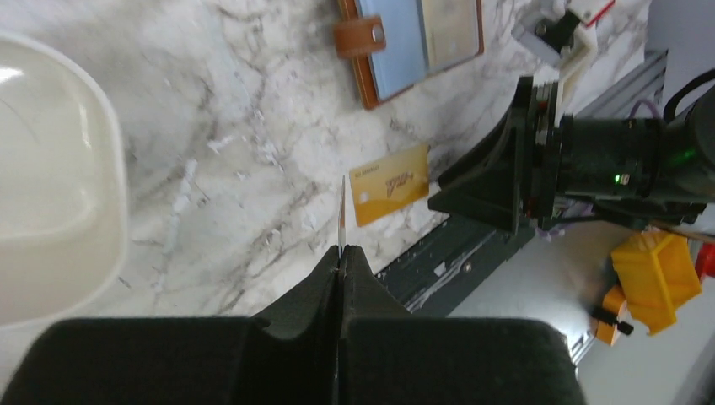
Relative to the camera, the point at (417, 44) sits at a depth of 28.1 centimeters.
The photo places the point at (143, 157) at a depth of 20.9 centimeters.
The point at (324, 82) is at a depth of 26.1 centimeters.
The direct distance between the point at (53, 156) and the point at (255, 261) works out to 13.5 centimeters.
The point at (53, 156) has a depth from the camera of 18.5 centimeters.
Out of the point at (255, 261) and the point at (501, 22), closest to the camera is the point at (255, 261).
The point at (251, 223) appears at a camera distance of 26.1 centimeters.
The segment joining the point at (251, 223) and the point at (143, 157) has a length of 8.1 centimeters.
